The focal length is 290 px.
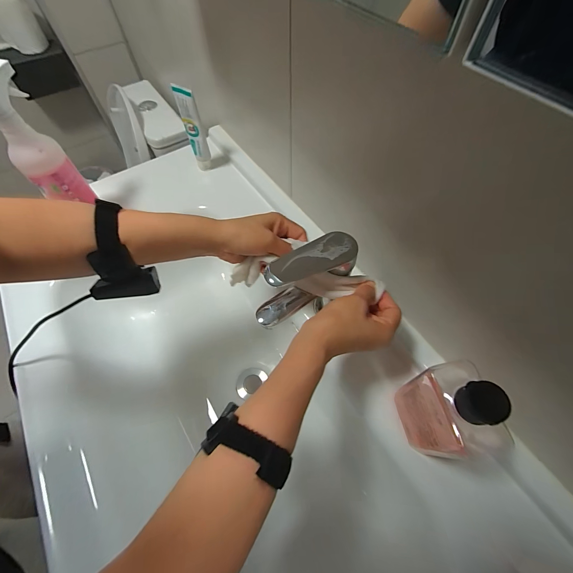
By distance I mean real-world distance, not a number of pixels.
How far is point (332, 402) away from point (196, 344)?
28.3 cm

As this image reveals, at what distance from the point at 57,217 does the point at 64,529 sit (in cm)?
38.3

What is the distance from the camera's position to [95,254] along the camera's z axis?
0.920ft

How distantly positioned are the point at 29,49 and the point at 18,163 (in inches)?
41.51

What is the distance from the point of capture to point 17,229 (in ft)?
0.827

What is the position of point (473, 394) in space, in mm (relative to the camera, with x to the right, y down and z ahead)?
(149, 86, 227)

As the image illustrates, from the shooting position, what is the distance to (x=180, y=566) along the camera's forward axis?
0.173m

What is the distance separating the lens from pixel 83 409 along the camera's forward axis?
0.439 metres

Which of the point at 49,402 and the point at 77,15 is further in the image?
the point at 77,15

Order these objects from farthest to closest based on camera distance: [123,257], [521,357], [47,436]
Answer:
[521,357], [47,436], [123,257]

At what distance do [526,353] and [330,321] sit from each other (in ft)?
1.497

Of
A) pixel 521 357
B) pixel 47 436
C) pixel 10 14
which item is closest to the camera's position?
pixel 47 436

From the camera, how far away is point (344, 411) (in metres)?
0.492

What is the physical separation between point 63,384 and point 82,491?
151mm

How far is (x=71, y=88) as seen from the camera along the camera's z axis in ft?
3.593

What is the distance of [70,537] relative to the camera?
0.352m

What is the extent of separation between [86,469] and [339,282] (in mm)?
440

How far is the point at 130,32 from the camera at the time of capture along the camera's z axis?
100.5 centimetres

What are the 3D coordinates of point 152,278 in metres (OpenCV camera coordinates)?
(-0.161, -0.010, 0.342)

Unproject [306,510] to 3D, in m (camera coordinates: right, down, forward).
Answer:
(0.028, 0.322, 0.410)

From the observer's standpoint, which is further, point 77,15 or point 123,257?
point 77,15

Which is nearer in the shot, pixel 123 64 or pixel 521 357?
pixel 521 357

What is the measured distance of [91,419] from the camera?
17.24 inches
